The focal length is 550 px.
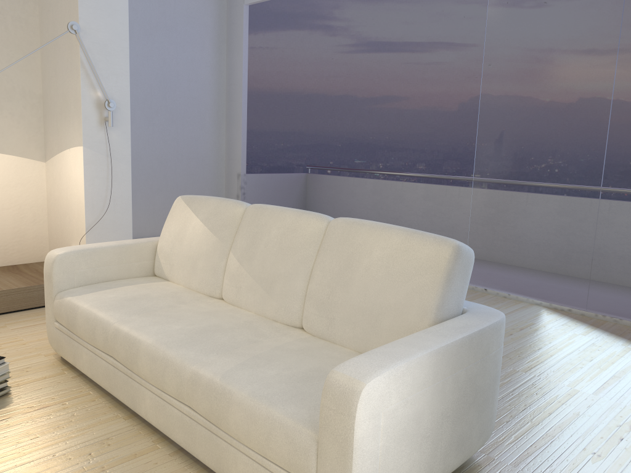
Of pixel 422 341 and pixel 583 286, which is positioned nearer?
pixel 422 341

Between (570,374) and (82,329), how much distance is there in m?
2.48

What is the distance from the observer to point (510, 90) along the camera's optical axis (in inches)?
168

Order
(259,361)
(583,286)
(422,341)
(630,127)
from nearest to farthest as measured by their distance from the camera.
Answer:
(422,341) → (259,361) → (630,127) → (583,286)

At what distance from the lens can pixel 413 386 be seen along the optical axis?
156cm

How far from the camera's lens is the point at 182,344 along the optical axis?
2100mm

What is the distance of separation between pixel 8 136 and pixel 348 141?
6542 mm

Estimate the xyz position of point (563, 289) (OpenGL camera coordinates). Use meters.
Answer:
(1.87, -0.40, -4.11)

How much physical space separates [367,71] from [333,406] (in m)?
8.89

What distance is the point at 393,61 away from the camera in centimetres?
956

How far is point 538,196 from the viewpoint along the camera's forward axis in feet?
13.7

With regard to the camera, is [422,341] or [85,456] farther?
[85,456]

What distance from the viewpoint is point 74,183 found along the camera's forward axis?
389cm

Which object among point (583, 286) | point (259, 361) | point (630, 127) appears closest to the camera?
point (259, 361)

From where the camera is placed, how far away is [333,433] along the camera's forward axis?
4.72ft

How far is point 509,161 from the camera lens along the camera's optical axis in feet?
14.2

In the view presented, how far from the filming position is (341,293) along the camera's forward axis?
7.07 ft

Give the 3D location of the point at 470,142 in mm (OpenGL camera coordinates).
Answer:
(2744, 1664, -9677)

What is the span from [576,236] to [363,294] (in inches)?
102

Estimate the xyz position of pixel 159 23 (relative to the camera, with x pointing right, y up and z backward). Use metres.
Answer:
(-1.71, 2.34, -6.00)

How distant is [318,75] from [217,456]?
28.4 ft

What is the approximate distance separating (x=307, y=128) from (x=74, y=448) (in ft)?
27.3

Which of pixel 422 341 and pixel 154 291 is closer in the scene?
pixel 422 341
